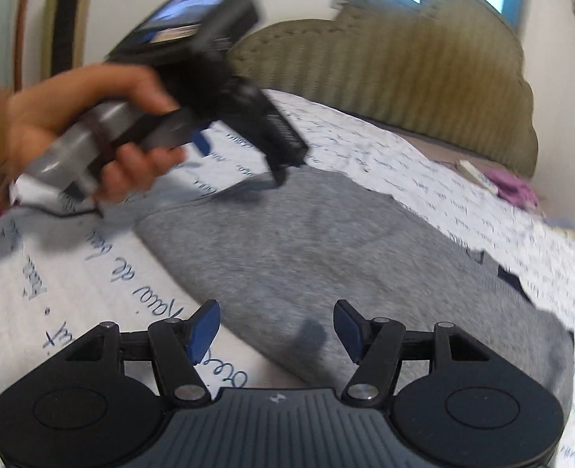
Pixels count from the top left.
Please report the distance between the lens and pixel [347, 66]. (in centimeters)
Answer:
Its depth is about 89.9 cm.
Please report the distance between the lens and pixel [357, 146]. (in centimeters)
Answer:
Its depth is about 55.1 cm.
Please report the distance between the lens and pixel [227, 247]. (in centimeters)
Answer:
Its depth is about 22.6 cm.
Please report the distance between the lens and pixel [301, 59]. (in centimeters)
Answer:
Its depth is about 85.5 cm.
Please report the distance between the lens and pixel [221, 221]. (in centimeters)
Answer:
Its depth is about 24.9 cm.
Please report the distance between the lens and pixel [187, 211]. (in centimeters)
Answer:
Its depth is about 24.5 cm.
